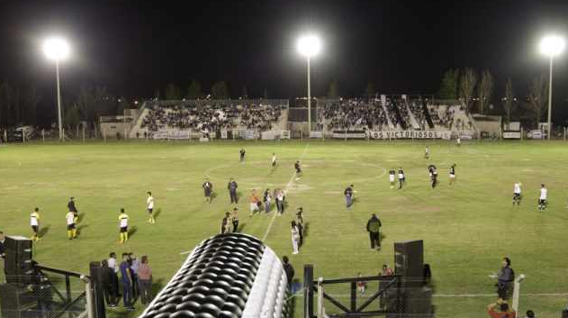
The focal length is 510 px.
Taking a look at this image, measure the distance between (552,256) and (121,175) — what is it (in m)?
31.2

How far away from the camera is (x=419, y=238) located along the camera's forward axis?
2034 centimetres

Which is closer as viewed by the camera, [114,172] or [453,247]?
[453,247]

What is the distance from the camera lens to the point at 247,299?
8707 mm

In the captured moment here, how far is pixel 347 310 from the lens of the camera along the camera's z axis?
10775mm

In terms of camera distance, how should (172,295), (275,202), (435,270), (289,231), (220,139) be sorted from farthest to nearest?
(220,139) > (275,202) > (289,231) > (435,270) > (172,295)

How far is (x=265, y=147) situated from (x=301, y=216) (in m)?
44.6

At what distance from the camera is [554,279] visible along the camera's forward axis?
15.1m

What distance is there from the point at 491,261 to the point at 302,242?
6.98 metres

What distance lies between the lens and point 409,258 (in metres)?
11.2

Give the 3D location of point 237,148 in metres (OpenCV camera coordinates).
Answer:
(-5.83, -1.34, 63.52)

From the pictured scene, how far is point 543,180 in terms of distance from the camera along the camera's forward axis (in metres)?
34.7

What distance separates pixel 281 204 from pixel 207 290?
16.7 metres

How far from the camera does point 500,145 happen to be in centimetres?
6487

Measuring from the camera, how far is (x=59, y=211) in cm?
2668

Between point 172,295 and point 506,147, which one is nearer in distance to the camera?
point 172,295

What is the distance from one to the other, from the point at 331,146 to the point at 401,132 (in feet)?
55.8

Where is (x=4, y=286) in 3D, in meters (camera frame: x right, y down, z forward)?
(-6.62, 3.03, 12.16)

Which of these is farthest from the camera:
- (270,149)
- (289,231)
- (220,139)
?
(220,139)

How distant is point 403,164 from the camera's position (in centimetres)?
4467

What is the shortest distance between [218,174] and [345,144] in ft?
104

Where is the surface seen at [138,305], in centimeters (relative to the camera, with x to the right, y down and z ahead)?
(-394, 397, 1375)

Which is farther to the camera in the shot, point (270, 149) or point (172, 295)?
point (270, 149)
